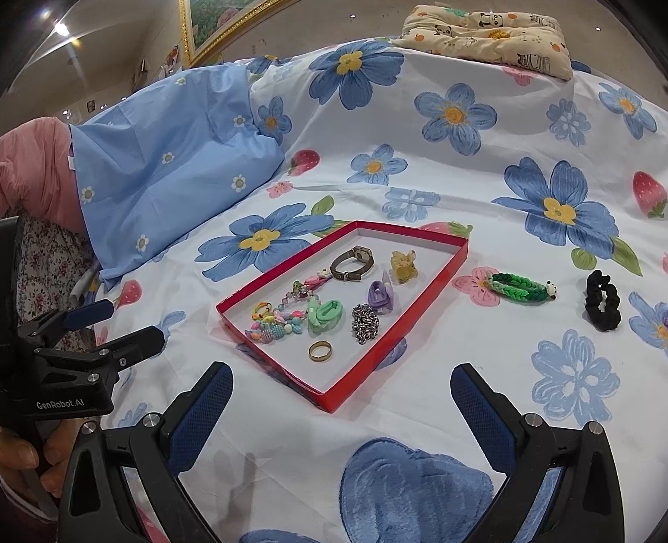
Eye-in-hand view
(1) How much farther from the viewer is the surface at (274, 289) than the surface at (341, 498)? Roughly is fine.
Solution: Relative to the camera, the surface at (274, 289) is deeper than the surface at (341, 498) by 25 centimeters.
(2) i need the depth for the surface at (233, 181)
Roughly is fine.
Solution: The camera sees the surface at (233, 181) at a depth of 67 centimeters.
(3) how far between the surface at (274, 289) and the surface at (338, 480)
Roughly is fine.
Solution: distance from the surface at (274, 289) to the surface at (338, 480) is roughly 27 centimeters
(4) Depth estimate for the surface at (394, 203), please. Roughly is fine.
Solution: The surface at (394, 203) has a depth from the camera of 49 centimeters.
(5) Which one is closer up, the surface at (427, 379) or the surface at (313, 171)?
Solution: Between the surface at (313, 171) and the surface at (427, 379), the nearer to the camera turns out to be the surface at (427, 379).
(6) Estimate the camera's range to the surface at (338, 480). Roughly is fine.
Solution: The distance between the camera and the surface at (338, 480) comes out to 12 centimeters.
